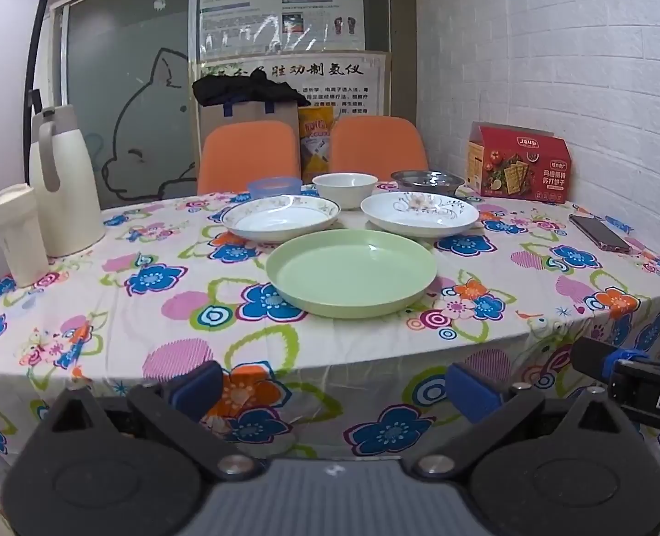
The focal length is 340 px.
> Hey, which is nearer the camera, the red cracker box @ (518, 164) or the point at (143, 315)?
the point at (143, 315)
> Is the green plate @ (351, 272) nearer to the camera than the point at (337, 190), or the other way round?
the green plate @ (351, 272)
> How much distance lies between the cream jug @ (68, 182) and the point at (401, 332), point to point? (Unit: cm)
54.1 centimetres
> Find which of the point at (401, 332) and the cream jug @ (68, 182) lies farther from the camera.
the cream jug @ (68, 182)
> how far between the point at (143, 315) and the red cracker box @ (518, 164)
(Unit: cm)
72.1 centimetres
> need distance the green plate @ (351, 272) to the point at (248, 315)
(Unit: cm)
12.6 centimetres
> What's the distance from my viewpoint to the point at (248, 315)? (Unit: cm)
30.4 centimetres
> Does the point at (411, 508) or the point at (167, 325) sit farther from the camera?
the point at (167, 325)
